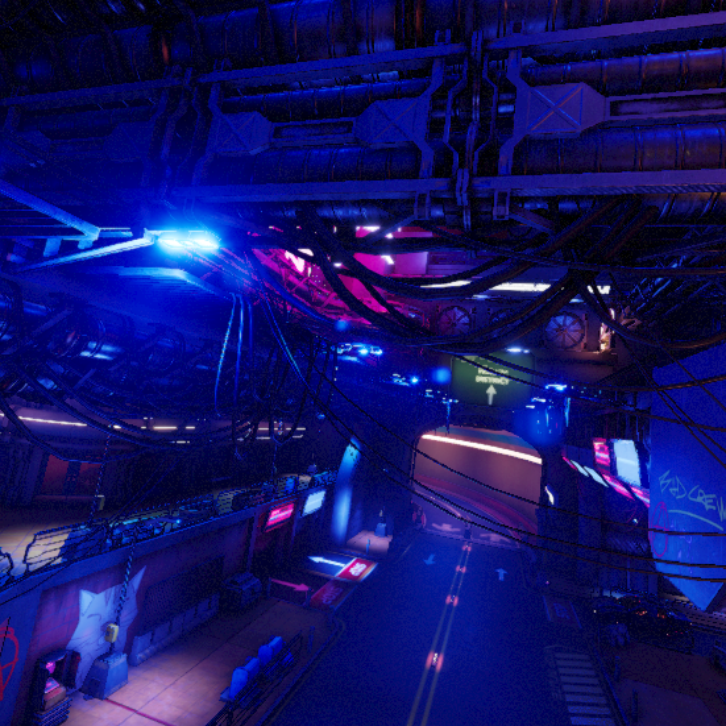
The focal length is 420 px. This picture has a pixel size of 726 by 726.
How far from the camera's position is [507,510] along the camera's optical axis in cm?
5400

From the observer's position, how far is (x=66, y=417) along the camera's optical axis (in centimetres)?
2148

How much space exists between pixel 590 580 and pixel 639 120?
1426 inches

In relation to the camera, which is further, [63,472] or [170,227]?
[63,472]

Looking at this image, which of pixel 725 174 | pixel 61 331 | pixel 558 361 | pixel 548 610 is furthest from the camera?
pixel 558 361

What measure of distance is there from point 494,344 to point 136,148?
7177mm

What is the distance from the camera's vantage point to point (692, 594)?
10051mm

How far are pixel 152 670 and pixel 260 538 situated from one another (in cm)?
1061

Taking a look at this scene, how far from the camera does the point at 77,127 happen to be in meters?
8.90

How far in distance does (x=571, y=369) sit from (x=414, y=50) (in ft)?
119

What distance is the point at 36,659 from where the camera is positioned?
14.4 meters

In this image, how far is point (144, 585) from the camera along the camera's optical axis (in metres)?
18.3

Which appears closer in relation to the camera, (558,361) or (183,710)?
(183,710)

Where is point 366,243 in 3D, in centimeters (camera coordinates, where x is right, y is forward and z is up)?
(9, 736, 213)

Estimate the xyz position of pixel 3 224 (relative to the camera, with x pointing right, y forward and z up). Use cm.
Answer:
(-401, 488, 156)

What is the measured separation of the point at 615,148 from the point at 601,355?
1401 inches

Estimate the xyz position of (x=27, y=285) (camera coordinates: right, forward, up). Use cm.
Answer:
(-502, 657, 119)

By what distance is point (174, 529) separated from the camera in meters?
19.5

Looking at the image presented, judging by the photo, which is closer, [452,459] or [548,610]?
[548,610]

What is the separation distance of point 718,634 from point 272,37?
38655 mm

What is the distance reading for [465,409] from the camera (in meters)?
39.6

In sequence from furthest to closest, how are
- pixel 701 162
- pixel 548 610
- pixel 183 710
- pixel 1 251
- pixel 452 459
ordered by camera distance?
pixel 452 459, pixel 548 610, pixel 183 710, pixel 1 251, pixel 701 162

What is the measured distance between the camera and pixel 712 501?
9378 millimetres
